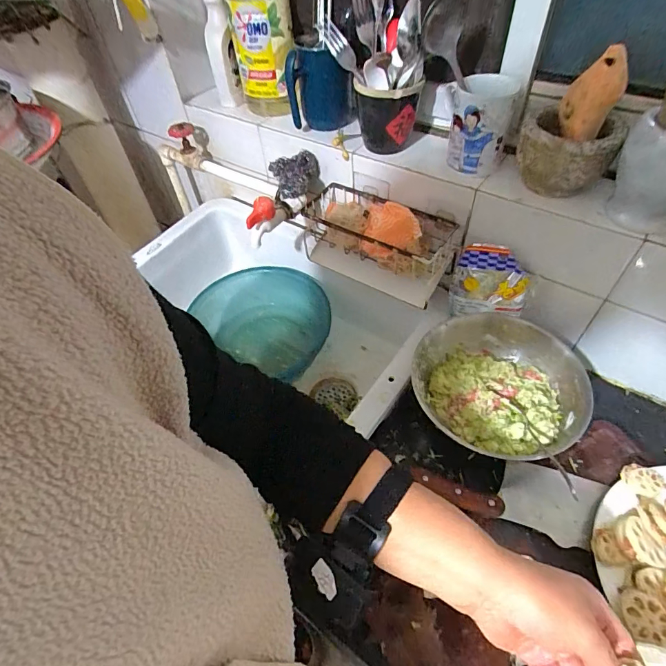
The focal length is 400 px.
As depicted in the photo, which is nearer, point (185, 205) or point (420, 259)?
point (420, 259)

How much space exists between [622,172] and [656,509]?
1.224ft

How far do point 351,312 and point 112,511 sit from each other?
0.698m

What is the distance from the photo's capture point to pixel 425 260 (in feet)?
1.796

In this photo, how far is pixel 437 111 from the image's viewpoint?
593 millimetres

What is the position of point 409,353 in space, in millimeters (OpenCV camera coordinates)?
(110, 29, 581)

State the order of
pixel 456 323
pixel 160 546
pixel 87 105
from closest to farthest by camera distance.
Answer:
1. pixel 160 546
2. pixel 456 323
3. pixel 87 105

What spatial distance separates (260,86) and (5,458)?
734 millimetres

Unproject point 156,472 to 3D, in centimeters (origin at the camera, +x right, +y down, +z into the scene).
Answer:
(-7.7, 6.1, 17.6)

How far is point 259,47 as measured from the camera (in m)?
0.660

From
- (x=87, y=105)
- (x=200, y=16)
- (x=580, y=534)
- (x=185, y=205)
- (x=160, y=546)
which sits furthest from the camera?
(x=185, y=205)

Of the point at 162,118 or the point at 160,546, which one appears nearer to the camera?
the point at 160,546

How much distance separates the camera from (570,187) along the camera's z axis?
488 mm

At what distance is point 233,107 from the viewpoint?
29.79 inches

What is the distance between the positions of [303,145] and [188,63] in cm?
32.5

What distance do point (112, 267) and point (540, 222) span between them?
49.2cm

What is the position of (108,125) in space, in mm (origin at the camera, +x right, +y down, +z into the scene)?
(-494, -456, 885)

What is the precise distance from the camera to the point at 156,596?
0.577 feet

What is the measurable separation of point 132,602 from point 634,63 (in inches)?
30.56

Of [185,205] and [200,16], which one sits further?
[185,205]

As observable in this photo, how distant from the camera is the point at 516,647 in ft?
0.955

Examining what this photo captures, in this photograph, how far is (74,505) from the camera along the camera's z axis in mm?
154

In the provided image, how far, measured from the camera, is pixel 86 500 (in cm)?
15.7
